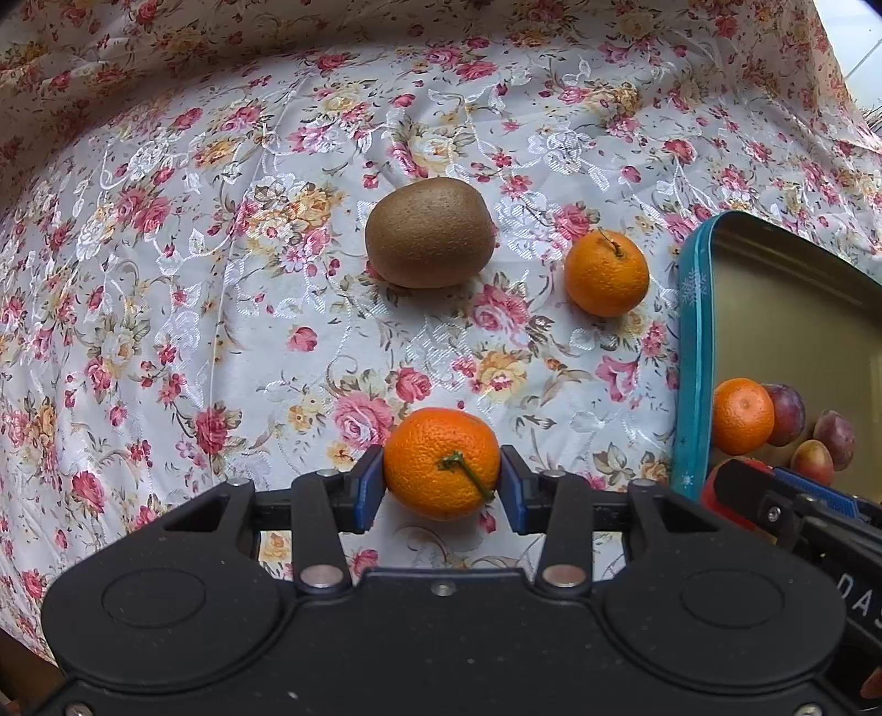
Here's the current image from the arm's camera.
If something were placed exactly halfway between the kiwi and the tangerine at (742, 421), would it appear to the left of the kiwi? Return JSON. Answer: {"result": "no"}
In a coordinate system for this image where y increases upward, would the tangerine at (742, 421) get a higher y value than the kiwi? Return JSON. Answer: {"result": "no"}
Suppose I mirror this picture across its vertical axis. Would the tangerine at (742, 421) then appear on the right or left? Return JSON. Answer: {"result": "left"}
